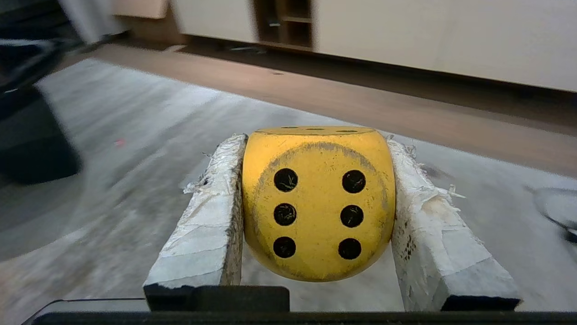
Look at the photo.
From the viewpoint of this photo, the point at [333, 110] is 1.32 m away.
Out of the point at [211, 76] and the point at [513, 30], closest to the camera is the point at [513, 30].
The depth gap between the point at [23, 39] and the farther point at [337, 89] is 0.52 m.
In this image, the depth of the point at [384, 111] is roughly 1.29 m.
